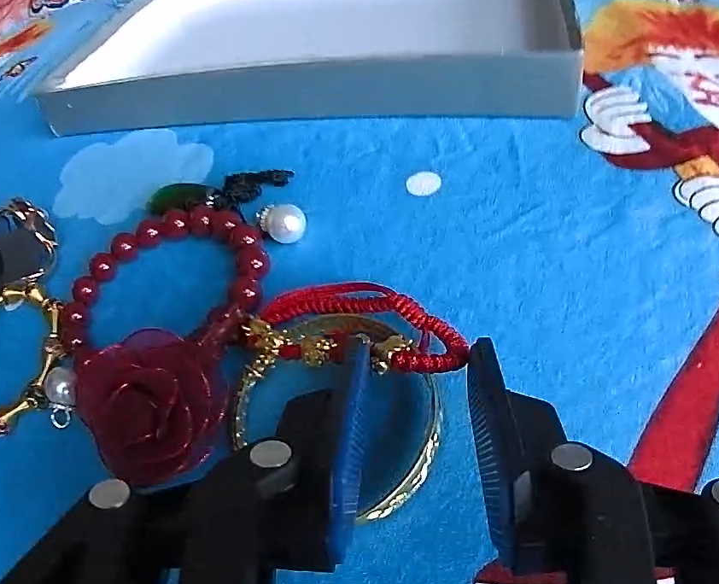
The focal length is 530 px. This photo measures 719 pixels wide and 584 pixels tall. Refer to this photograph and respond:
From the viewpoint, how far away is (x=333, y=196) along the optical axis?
0.632ft

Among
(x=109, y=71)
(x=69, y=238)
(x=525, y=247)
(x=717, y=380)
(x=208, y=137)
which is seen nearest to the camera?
(x=717, y=380)

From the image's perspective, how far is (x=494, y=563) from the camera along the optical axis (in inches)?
4.35

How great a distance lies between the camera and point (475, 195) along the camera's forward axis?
0.179m

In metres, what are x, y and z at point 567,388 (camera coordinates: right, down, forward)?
(0.055, 0.027, 0.133)

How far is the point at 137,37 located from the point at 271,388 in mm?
293

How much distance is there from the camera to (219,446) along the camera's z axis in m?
0.141

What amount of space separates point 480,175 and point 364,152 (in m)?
0.049

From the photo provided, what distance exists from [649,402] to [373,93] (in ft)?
0.513

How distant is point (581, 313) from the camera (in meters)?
0.145

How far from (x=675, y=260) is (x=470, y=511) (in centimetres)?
10.1

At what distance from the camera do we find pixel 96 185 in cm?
23.0

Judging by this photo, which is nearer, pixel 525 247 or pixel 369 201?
pixel 525 247

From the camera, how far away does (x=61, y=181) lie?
9.45 inches

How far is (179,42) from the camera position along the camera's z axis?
30.5 centimetres

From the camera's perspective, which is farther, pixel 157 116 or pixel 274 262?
pixel 157 116

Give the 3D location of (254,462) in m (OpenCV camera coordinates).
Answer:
(-0.017, 0.027, 0.079)

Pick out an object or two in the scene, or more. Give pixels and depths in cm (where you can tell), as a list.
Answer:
- plain gold bangle (429,432)
- grey tray (324,90): 20.9 cm
- red fabric rose (147,406): 12.9 cm
- dark-red bead bracelet (172,224)
- red cord bracelet (359,295)
